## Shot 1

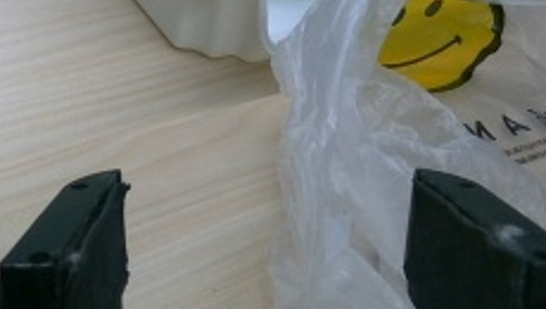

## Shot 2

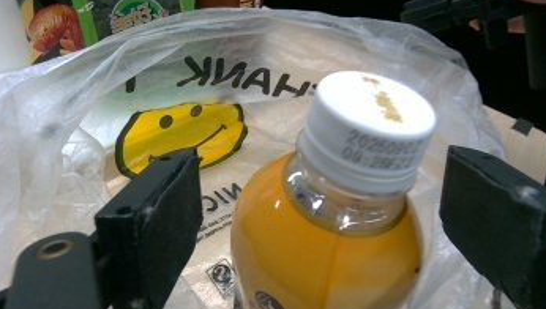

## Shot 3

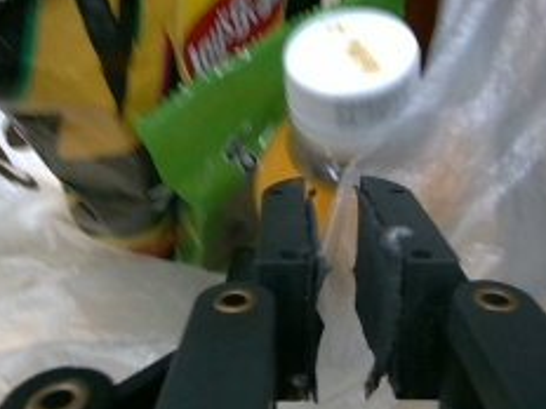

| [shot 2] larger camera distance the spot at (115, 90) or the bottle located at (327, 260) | The spot at (115, 90) |
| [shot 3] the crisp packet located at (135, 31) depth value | 144 mm |
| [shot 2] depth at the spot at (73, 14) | 315 mm |
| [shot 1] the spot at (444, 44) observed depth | 318 mm |
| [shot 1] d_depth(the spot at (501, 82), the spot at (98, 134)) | 95 mm |
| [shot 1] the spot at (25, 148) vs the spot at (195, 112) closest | The spot at (25, 148) |
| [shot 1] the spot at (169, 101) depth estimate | 261 mm |
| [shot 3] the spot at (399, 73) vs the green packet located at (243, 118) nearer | The spot at (399, 73) |
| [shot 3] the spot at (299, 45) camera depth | 114 mm |
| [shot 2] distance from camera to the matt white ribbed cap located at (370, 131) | 70 mm |
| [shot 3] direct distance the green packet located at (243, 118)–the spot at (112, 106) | 38 mm |
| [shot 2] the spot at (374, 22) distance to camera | 253 mm |
